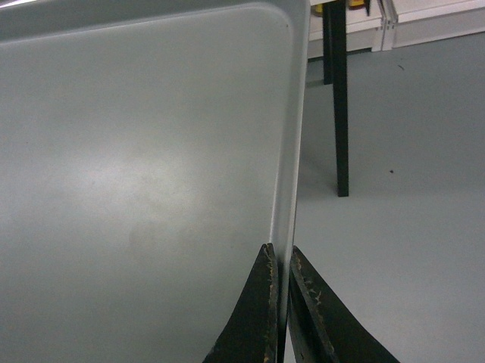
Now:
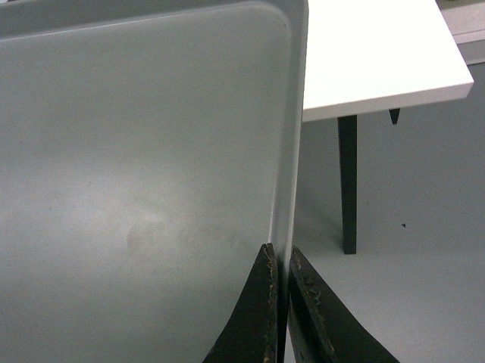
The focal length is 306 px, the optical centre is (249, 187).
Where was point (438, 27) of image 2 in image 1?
out of view
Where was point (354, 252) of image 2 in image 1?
[347, 194]
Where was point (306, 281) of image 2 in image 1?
on the gripper
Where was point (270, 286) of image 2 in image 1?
on the gripper
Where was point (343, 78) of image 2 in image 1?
out of view
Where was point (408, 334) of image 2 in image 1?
[393, 260]
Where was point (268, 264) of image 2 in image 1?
on the gripper
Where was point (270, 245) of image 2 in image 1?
on the gripper
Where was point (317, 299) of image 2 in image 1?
on the gripper
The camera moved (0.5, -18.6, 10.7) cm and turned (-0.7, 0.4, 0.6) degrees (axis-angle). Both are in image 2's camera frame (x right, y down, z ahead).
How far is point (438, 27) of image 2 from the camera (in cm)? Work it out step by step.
Same point in image 1: out of view, so can't triangulate
Depth by eye ≈ 33.6 cm
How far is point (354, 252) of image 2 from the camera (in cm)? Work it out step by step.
Same point in image 1: (347, 194)
Lens distortion: small
With the camera's turn undone = (347, 194) rotated by (0.7, -0.4, -0.6) degrees = (345, 189)
Shift in y = 189 − 252 = -63 px
Pixels from centre = 189 − 187 = 2 px
Depth = (focal length × move down − pixels from centre × move ahead) ÷ shift = (306 × (-18.6) − 2 × 10.7) ÷ (-63) = (-5691.6 − 21.4) ÷ (-63) = -5713 ÷ (-63) = 90.7 cm
